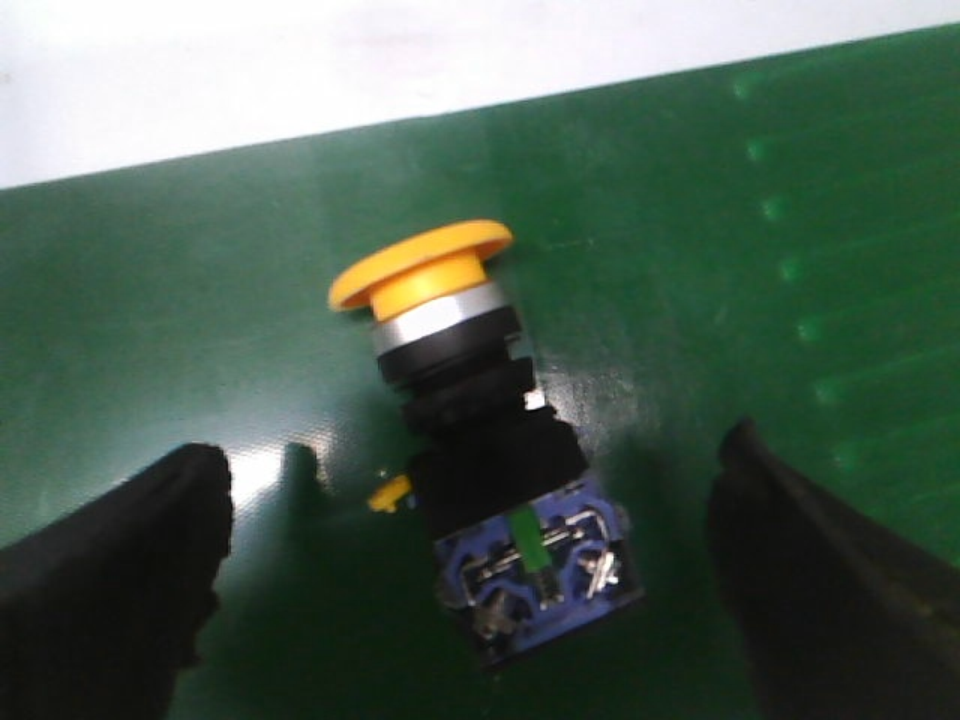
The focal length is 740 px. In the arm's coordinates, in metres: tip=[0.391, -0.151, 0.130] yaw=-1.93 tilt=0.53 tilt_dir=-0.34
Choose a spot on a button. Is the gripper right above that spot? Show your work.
Button: pixel (477, 480)
Going straight down, the gripper lands at: (475, 525)
Gap right in the image: about 0.000 m
Gap up in the image: about 0.008 m
Image right, in the arm's axes = (cos(yaw), sin(yaw)) = (cos(-1.93), sin(-1.93)) = (-0.352, -0.936)
Image up, in the arm's axes = (-sin(yaw), cos(yaw)) = (0.936, -0.352)
Move = gap right * image right + gap up * image up = 0.000 * (-0.352, -0.936) + 0.008 * (0.936, -0.352) = (0.007, -0.003) m
New position = tip + move = (0.391, -0.151) + (0.007, -0.003) = (0.398, -0.154) m
Length of the move = sqrt(0.007^2 + (-0.003)^2) = 0.008 m
Lined up (within 0.02 m)? 0.008 < 0.02, so yes
